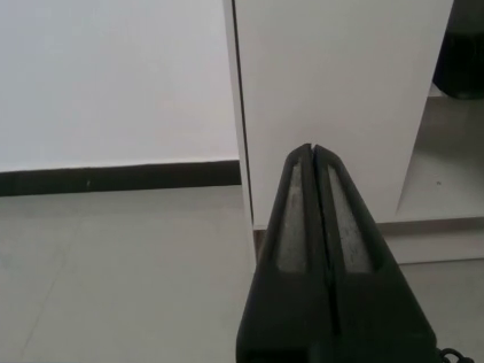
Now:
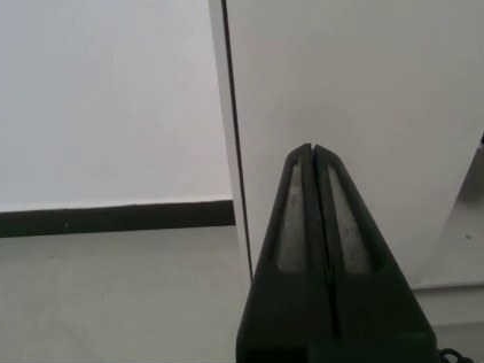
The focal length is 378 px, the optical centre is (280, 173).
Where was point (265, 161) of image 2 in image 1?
[262, 92]
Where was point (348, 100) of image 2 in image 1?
[324, 42]
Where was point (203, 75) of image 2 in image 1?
[210, 43]
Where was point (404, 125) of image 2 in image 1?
[369, 64]
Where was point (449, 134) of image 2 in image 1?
[405, 73]
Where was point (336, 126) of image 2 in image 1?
[317, 64]
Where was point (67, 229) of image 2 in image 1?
[89, 187]
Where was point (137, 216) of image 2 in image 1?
[151, 175]
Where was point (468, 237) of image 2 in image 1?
[438, 182]
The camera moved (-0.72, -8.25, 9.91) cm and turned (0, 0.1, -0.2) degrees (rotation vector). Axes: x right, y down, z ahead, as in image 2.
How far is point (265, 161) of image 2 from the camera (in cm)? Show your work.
Match in image 1: (262, 92)
Lens distortion: small
With the camera's turn undone = (262, 92) rotated by (0, -0.1, 0.2) degrees = (262, 92)
Parallax in y = 92 - 161 = -69 px
Pixels from centre = 92 - 173 = -81 px
Depth = (focal length · move down - pixels from centre · move ahead) / parallax = (378 · (-8.25) - (-81) · 9.91) / (-69) = (-3118.5 - (-802.71)) / (-69) = -2315.79 / (-69) = 33.6 cm
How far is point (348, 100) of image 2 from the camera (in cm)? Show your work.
Match in image 1: (324, 42)
Lens distortion: small
With the camera's turn undone = (324, 42) rotated by (0, -0.1, 0.2) degrees = (324, 42)
Parallax in y = 42 - 100 = -58 px
Pixels from centre = 42 - 173 = -131 px
Depth = (focal length · move down - pixels from centre · move ahead) / parallax = (378 · (-8.25) - (-131) · 9.91) / (-58) = (-3118.5 - (-1298.21)) / (-58) = -1820.29 / (-58) = 31.4 cm
